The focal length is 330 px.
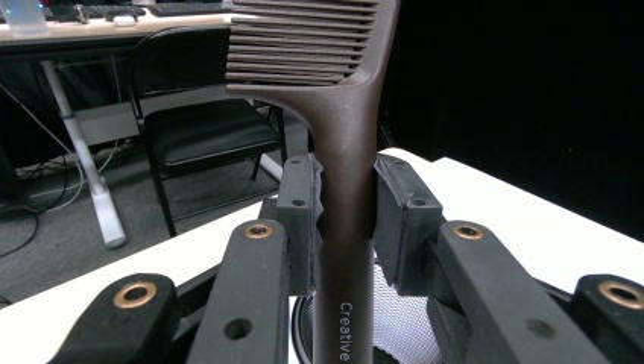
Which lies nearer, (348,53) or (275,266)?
(275,266)

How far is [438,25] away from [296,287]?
128.0cm

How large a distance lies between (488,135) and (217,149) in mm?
874

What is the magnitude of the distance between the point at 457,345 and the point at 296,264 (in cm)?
3.9

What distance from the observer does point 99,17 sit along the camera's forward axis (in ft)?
3.19

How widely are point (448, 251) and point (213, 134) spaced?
3.480ft

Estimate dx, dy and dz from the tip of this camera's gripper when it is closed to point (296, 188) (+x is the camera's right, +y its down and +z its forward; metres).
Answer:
(-0.016, 0.000, -0.026)

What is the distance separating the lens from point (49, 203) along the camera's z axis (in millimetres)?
1400

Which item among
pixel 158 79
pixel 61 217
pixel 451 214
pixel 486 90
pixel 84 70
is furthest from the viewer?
pixel 84 70

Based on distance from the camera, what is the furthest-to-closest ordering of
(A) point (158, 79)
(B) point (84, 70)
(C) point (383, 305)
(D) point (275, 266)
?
(B) point (84, 70) > (A) point (158, 79) > (C) point (383, 305) > (D) point (275, 266)

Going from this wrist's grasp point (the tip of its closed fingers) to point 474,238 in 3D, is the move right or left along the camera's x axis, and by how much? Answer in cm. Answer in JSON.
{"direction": "right", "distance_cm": 2.3}

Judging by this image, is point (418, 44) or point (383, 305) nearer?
point (383, 305)

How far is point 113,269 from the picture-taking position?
344mm

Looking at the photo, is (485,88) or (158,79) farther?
(485,88)

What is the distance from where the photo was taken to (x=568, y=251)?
35.8 centimetres

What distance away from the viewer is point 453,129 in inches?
47.45

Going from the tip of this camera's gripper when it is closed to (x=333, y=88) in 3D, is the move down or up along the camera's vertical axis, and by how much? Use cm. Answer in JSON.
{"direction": "up", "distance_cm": 2.9}

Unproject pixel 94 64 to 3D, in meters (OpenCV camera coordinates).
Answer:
(-1.035, -0.538, 1.488)

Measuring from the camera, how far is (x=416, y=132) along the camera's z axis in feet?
4.46

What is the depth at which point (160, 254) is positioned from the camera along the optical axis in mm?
363

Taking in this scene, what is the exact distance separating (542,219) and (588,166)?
648mm

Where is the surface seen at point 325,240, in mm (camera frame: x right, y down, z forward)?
(1, 18, 101)

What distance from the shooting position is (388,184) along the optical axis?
3.55 inches

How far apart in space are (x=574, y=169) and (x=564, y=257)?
0.71 meters

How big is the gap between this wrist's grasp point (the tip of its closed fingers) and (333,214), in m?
0.01

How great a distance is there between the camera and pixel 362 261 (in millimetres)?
102

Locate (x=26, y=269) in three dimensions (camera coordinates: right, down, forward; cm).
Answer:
(-101.1, 29.8, 111.9)
